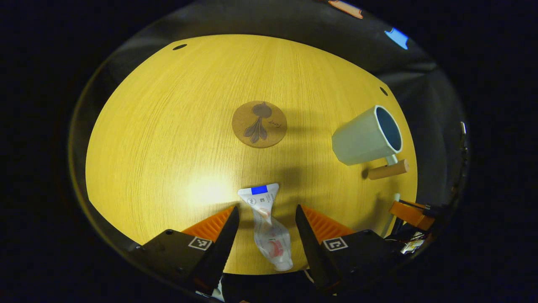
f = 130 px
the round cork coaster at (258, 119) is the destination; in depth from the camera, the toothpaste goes farther
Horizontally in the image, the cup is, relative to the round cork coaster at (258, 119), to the right.
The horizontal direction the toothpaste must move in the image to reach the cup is right.
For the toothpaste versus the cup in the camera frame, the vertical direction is down.
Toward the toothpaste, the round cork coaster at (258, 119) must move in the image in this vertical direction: down.
